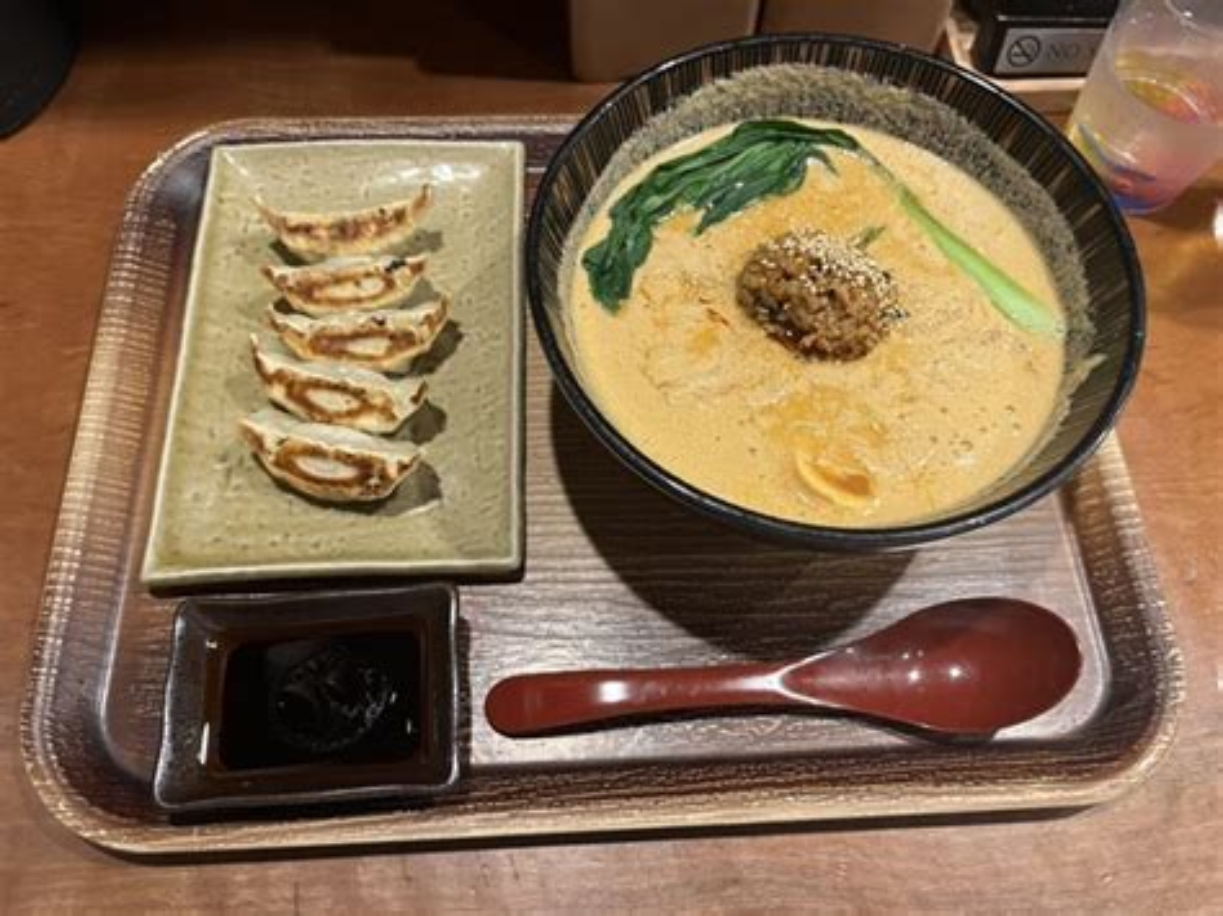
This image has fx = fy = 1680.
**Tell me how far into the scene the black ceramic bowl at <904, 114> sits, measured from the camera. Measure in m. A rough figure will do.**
Around 0.65 m.

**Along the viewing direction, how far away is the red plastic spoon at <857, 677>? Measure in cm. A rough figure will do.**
The depth is 56 cm.

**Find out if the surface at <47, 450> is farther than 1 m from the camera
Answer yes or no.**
no

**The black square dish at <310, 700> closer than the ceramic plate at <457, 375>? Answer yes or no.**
yes

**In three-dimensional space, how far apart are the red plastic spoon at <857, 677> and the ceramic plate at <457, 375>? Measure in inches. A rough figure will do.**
It comes to 8 in.

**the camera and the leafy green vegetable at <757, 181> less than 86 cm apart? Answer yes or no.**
yes

